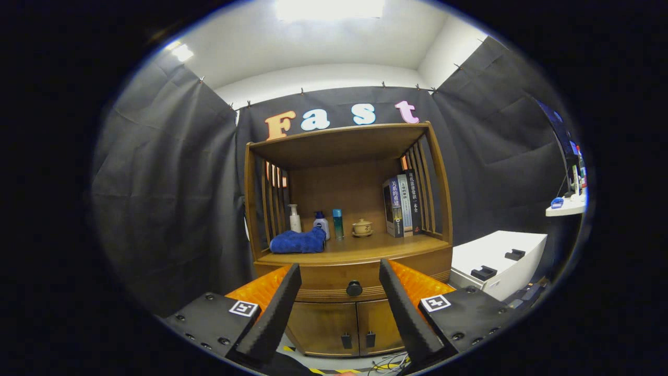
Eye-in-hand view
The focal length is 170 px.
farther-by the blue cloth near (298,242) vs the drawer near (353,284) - 14.4 cm
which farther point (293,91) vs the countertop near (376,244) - Point (293,91)
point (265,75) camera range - 149.0 cm
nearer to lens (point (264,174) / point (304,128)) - Point (264,174)
